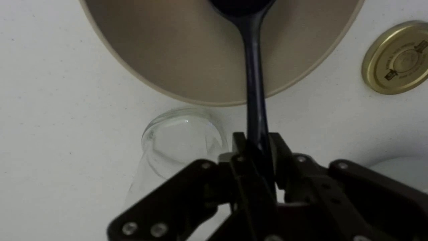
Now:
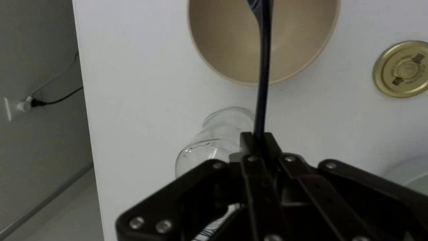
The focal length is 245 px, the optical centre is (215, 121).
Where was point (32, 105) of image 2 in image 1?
out of view
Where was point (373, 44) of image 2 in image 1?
[370, 24]
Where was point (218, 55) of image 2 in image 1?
[148, 50]
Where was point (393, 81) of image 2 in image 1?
[386, 76]
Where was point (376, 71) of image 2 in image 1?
[368, 63]
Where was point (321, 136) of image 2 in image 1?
[292, 141]
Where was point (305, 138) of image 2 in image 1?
hidden
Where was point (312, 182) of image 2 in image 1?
on the gripper
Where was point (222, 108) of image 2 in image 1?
[162, 116]
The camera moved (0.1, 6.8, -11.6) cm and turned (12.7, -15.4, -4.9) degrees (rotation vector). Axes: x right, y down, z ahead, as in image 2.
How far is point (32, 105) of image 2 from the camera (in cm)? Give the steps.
In image 1: out of view, so can't triangulate
Depth ≈ 70.6 cm
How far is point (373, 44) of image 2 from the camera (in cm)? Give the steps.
In image 1: (370, 24)
Lens distortion: small
Without the rotation = (370, 24) rotated by (-12.7, 15.4, 4.9) degrees = (477, 86)
Shift in x = 477 - 373 = 104 px
Pixels from centre = 477 - 215 = 262 px
Depth = (focal length × move right - pixels from centre × move ahead) / shift = (245 × 0.1 - 262 × (-11.6)) / 104 = (24.5 - (-3039.2)) / 104 = 3063.7 / 104 = 29.5 cm
